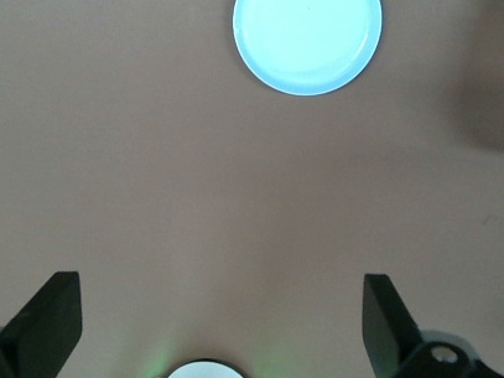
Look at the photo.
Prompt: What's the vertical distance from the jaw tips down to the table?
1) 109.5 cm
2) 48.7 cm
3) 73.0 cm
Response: 2

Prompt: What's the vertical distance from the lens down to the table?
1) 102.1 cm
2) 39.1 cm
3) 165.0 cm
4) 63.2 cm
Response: 4

